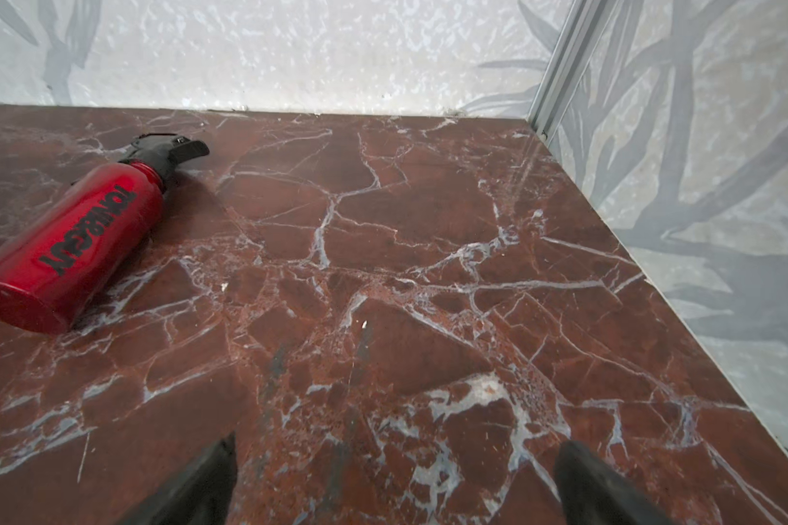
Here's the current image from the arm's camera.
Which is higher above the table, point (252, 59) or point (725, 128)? Point (725, 128)
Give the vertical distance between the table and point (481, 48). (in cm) Approximately 6.1 cm
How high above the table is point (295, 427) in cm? Approximately 0.0 cm
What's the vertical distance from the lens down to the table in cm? Approximately 19.5 cm
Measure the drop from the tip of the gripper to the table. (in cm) Approximately 9.1 cm
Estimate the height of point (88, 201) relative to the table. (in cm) Approximately 4.6 cm
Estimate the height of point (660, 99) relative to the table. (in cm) Approximately 7.6 cm
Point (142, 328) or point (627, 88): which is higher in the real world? Point (627, 88)
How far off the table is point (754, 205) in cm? Approximately 5.7 cm
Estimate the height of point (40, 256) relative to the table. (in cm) Approximately 4.5 cm
